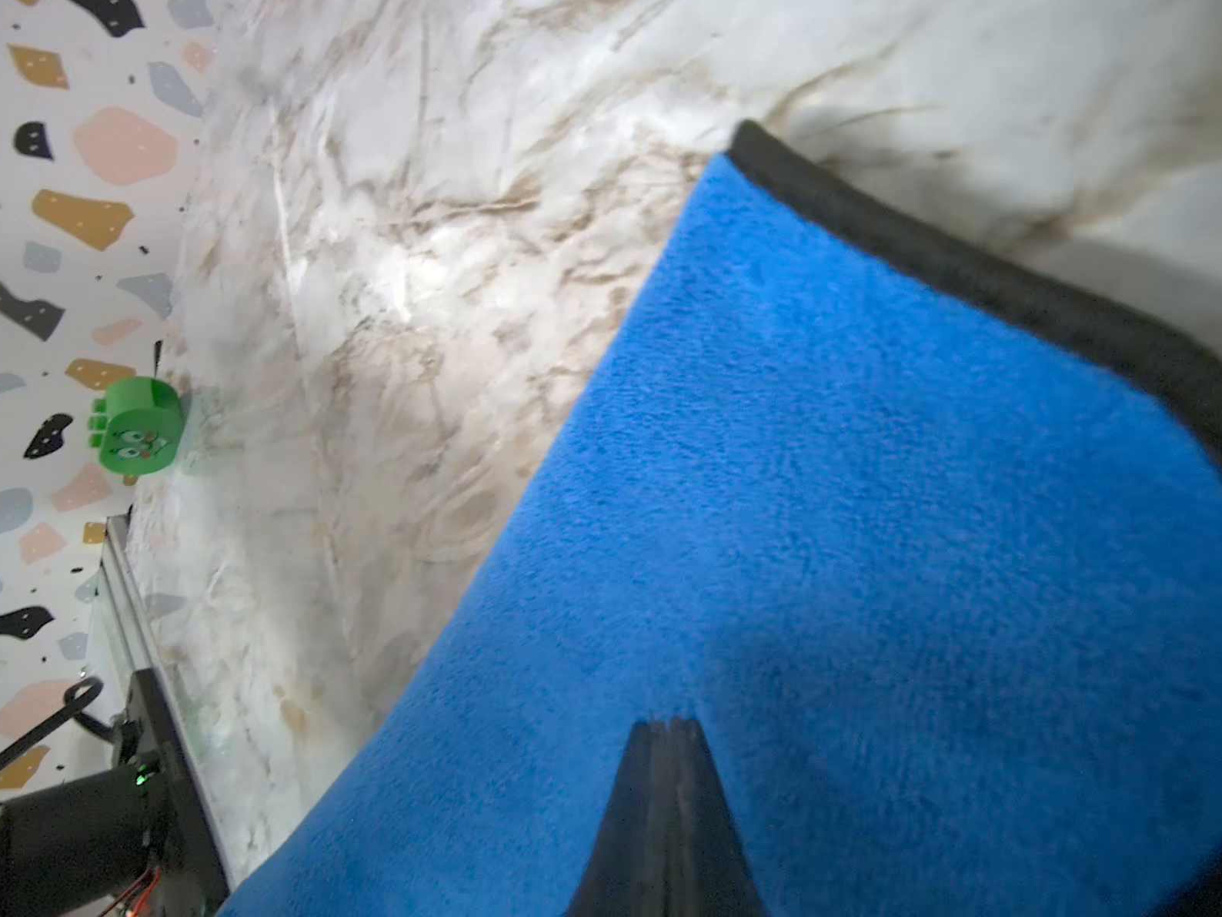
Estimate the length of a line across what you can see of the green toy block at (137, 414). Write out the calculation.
Physical size ≈ 6.7 cm
Edge pixels: (137, 376), (137, 474)
Size in the image = 474 − 376 = 98 px
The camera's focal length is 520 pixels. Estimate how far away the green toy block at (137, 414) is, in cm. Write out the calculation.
Distance = focal length × physical size ÷ size in the image = 520 × 6.7 ÷ 98 = 35.6 cm
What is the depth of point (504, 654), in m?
0.141
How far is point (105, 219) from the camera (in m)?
0.432
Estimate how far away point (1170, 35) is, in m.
0.081
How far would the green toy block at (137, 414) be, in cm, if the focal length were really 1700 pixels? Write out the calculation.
Distance = focal length × physical size ÷ size in the image = 1700 × 6.7 ÷ 98 = 116.2 cm
